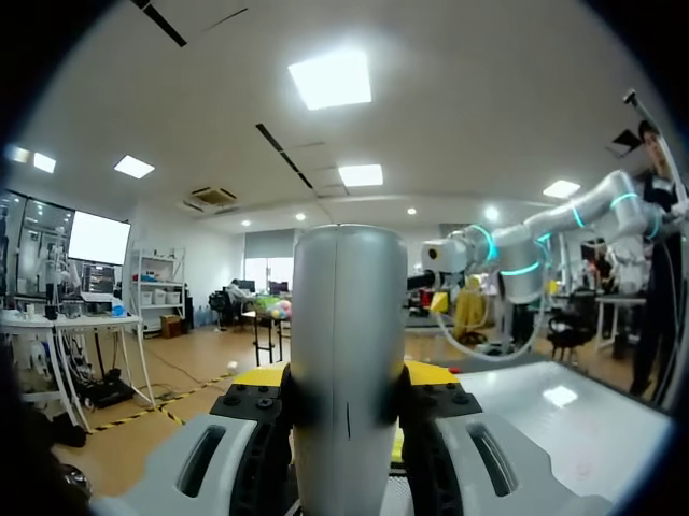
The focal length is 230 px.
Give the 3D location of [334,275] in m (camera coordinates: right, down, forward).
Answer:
(-0.005, 0.003, 0.078)

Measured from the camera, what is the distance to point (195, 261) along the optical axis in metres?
4.21

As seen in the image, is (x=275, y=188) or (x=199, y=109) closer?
(x=199, y=109)

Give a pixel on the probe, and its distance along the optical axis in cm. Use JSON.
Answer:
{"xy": [347, 355], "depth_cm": 7.5}

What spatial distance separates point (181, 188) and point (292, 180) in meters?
1.98

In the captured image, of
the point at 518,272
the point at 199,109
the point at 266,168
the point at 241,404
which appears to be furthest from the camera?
the point at 266,168

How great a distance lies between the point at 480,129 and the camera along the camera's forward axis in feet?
6.25

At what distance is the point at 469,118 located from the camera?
1.77 meters

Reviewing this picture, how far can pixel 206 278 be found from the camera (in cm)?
450.4

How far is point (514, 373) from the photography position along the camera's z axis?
448 millimetres

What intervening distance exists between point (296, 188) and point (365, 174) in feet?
3.93

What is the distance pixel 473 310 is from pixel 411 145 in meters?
2.54

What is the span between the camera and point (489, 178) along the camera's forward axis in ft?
9.72

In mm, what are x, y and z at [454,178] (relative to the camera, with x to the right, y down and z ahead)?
(1648, -1379, 3134)

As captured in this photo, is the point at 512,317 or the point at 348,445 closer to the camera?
the point at 348,445

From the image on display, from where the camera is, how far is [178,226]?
3741 mm

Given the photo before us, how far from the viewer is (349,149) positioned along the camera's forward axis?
2.55 m

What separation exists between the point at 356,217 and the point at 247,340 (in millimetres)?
3298
